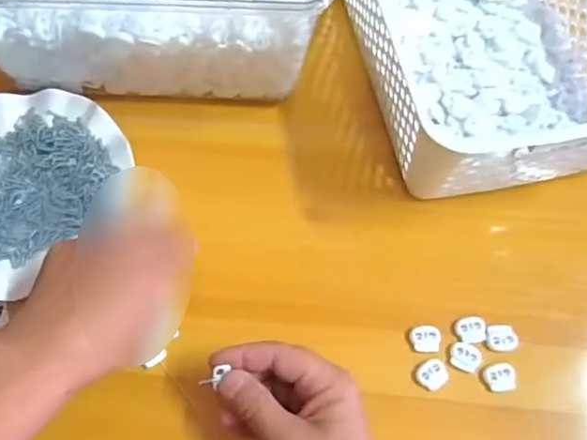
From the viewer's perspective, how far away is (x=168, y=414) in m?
0.405

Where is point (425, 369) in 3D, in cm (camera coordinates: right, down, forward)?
(9.5, 10.9, 42.7)

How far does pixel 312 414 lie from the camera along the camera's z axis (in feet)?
1.145

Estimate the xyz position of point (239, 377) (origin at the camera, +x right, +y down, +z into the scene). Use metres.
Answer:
(-0.035, 0.101, 0.366)

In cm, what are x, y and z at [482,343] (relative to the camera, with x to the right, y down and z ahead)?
(14.0, 9.2, 43.8)

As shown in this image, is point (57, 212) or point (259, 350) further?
point (57, 212)

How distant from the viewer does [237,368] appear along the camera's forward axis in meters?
0.369

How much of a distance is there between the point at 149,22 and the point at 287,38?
10.8cm

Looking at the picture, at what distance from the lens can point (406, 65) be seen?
19.44 inches

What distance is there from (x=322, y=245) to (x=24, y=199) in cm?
24.8

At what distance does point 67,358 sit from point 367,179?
0.919 ft

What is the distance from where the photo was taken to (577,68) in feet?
1.690

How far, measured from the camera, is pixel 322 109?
20.55 inches

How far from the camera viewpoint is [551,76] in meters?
0.503

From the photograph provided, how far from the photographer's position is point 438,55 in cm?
50.4

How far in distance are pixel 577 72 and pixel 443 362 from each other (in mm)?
282

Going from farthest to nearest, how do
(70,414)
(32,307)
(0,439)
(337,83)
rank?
(337,83) → (70,414) → (32,307) → (0,439)

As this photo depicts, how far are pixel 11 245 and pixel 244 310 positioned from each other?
194 mm

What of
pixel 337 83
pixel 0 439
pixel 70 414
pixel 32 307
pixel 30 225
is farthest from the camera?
pixel 337 83

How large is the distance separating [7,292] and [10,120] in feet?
0.519

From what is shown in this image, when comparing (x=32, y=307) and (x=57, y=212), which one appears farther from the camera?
(x=57, y=212)

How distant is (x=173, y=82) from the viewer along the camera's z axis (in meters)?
0.473

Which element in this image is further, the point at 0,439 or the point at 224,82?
the point at 224,82
